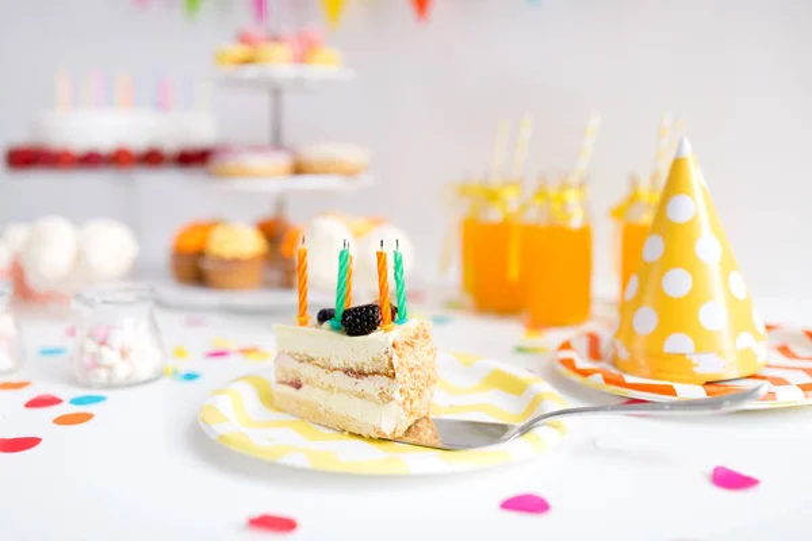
### Which one is less deep in the scene, the yellow chevron plate or the glass of orange juice at (559, 263)?
1: the glass of orange juice
2: the yellow chevron plate
2

### How far is the glass jar at (117, 337) from the yellow polka dot party hat at (688, 292)?
1: 36 cm
2: 138 cm
3: 71 cm
4: 269 cm
1

### How far away from the viewer does the glass jar at (117, 337) sit?
1: 46 cm
2: 83 cm
2

### I'd like the distance from the camera to the metal spatula.
1: 36 cm
2: 71 cm
2

### Report the depth value at the yellow polka dot party hat at (688, 292).
1: 36 cm
2: 77 cm
2

### If I'm looking through this camera, how far away is the slice of cake?
1: 35 cm
2: 74 cm
2

### In this picture, how far from the camera is the spot at pixel (661, 310)?
1: 25 cm
2: 78 cm
3: 53 cm
4: 36 cm
2

### Pick the farther one: the spot at pixel (144, 50) or the spot at pixel (716, 342).
1: the spot at pixel (716, 342)
2: the spot at pixel (144, 50)
2

